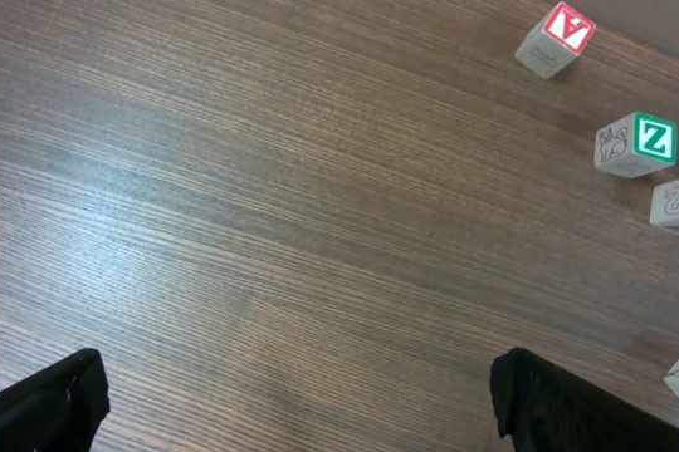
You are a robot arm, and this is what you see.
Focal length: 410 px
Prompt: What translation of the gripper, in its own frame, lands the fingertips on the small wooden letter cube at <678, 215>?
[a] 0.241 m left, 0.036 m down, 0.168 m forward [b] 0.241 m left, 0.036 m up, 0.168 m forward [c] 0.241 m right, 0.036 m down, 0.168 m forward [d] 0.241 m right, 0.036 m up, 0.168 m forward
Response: c

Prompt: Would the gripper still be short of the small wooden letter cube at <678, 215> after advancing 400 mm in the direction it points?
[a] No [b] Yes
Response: a

